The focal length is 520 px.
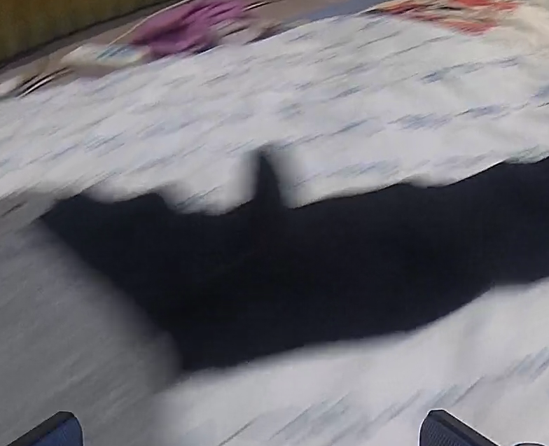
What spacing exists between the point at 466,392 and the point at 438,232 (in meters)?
0.106

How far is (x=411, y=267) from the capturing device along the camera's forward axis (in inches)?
10.16

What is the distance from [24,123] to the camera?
1.777ft

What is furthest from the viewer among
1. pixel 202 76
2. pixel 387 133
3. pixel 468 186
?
pixel 202 76

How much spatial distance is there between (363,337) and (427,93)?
29.7cm

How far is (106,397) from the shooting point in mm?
212

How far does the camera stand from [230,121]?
0.466 m

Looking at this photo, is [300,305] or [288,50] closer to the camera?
[300,305]

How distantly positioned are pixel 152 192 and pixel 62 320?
13.3cm

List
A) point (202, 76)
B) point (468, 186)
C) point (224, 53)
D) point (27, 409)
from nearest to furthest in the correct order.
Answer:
1. point (27, 409)
2. point (468, 186)
3. point (202, 76)
4. point (224, 53)

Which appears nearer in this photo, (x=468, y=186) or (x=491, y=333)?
(x=491, y=333)

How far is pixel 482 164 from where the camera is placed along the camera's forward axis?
0.365 m

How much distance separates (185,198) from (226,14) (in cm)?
67.9

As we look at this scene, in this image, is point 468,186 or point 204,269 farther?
point 468,186

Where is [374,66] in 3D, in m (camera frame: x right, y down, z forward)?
(0.103, -0.164, 0.519)

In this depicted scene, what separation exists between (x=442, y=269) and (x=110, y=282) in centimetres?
17.7

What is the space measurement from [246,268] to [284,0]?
4.099ft

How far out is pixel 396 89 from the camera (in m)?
0.466

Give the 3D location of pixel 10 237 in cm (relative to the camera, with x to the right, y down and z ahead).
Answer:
(-18.2, 0.6, 33.0)

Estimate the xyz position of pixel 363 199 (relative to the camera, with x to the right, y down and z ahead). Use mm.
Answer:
(56, -16, 326)

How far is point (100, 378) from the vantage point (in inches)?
8.68

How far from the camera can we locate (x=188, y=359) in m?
0.226

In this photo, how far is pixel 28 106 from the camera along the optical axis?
59.5 centimetres
